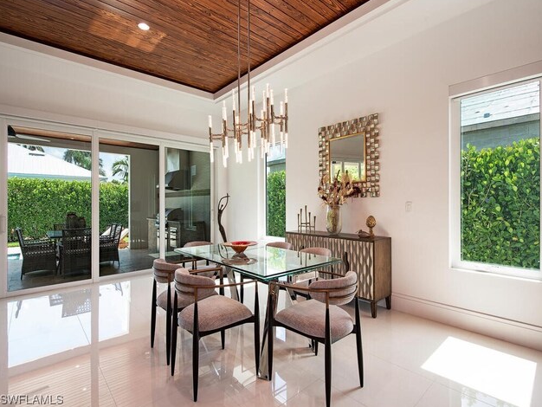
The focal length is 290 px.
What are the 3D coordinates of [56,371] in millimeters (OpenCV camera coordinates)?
(-1663, 1300, 2275)

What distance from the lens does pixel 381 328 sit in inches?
118

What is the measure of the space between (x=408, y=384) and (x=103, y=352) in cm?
248

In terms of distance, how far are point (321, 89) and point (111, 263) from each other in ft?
14.6

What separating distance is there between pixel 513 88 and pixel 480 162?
0.72 meters

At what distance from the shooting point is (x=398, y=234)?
350cm

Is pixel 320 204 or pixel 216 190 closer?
pixel 320 204

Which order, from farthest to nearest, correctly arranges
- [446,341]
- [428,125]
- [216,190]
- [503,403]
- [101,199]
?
[216,190]
[101,199]
[428,125]
[446,341]
[503,403]

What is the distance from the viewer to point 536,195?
259cm

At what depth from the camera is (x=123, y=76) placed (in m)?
4.35

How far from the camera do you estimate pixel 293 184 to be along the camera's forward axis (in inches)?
191

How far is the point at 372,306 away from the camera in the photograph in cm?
328

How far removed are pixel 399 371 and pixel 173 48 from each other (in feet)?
14.1

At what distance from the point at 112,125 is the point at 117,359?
12.1 ft

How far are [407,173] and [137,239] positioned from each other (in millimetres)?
4498

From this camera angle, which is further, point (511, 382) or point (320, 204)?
point (320, 204)

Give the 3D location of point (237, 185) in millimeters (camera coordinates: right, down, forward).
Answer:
(-707, -378, 6194)

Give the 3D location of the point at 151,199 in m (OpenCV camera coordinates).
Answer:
(-2.20, -0.07, 5.38)

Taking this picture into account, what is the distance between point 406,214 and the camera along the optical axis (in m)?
3.42

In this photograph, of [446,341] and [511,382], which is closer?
[511,382]

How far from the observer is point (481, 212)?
2.94m

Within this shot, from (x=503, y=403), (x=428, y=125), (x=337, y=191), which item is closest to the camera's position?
(x=503, y=403)

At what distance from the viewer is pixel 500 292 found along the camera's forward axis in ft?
8.95
